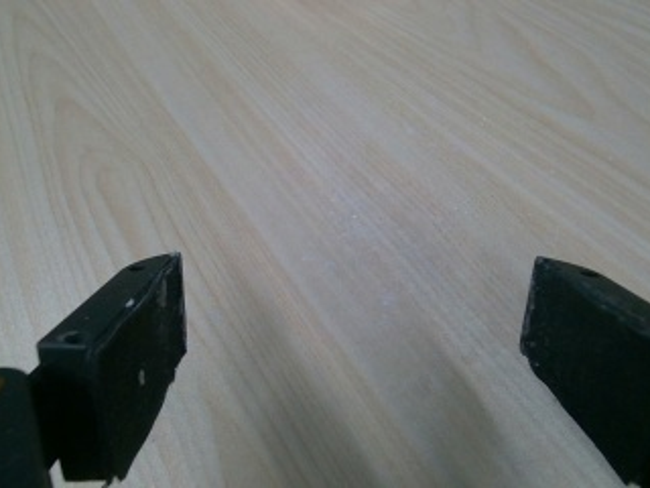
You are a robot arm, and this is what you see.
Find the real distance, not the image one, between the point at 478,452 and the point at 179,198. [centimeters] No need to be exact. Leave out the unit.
12
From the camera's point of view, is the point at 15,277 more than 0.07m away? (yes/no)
Yes
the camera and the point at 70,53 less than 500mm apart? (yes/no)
Yes
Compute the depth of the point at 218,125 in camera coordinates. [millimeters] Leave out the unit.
176
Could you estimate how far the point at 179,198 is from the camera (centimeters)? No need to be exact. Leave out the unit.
16
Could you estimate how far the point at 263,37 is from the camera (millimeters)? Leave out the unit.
202
